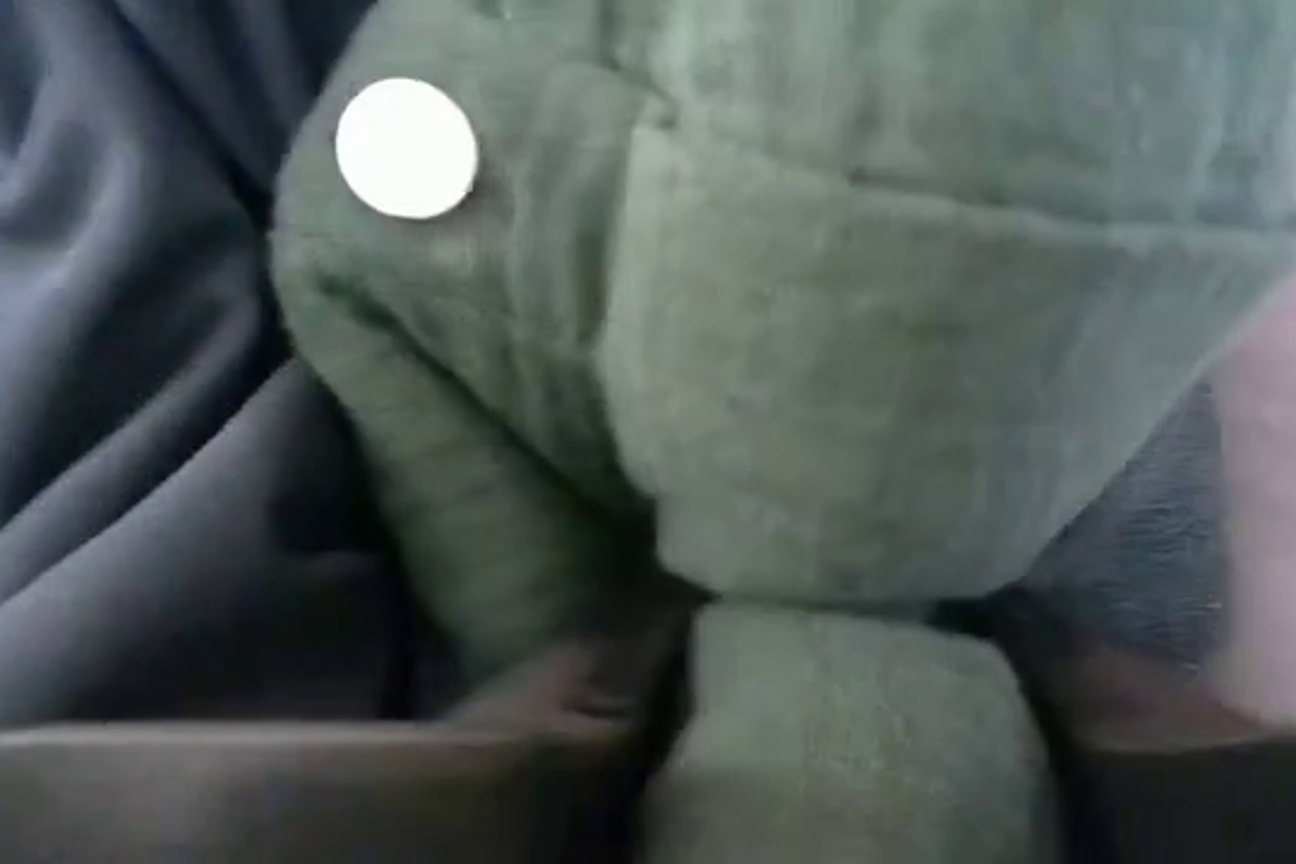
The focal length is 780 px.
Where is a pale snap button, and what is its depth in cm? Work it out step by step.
Position in the image: (404, 142)
Edge pixels: (354, 99), (458, 202)
Span in pixels = sqrt((458 - 354)^2 + (202 - 99)^2) = 146 px
Real span ≈ 1.8 cm
Distance from the camera = focal length * real span / span in pixels = 780 * 1.8 / 146 = 9.6 cm
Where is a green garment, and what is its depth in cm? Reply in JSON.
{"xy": [862, 243], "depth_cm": 7.4}
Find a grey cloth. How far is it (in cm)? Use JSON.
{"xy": [111, 147], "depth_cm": 13.5}
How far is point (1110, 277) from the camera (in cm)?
7.6
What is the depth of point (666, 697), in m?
0.072
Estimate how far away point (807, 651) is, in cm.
7.8
